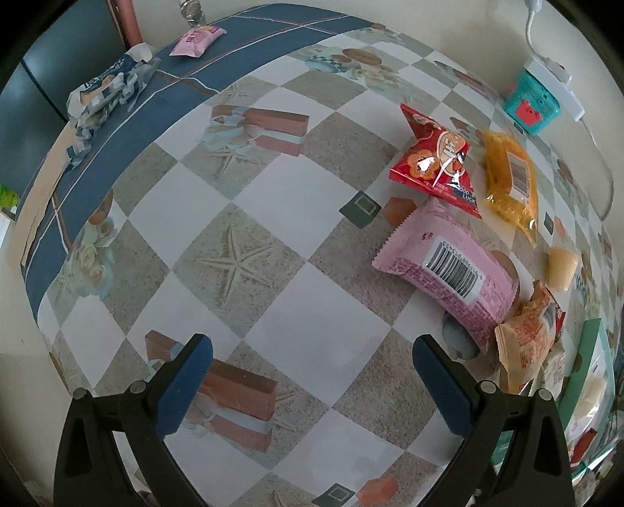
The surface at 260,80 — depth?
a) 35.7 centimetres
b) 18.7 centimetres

b)

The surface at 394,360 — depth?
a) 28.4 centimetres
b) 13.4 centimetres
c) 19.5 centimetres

b)

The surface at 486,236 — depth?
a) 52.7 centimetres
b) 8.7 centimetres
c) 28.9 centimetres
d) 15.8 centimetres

d)

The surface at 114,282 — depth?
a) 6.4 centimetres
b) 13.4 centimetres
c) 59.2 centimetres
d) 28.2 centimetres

b)

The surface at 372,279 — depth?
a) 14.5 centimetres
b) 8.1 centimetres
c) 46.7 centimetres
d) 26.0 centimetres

a)

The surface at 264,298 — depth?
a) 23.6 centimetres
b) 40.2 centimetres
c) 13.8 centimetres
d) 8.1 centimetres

c)

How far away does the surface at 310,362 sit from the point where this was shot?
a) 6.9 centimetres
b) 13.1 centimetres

b)

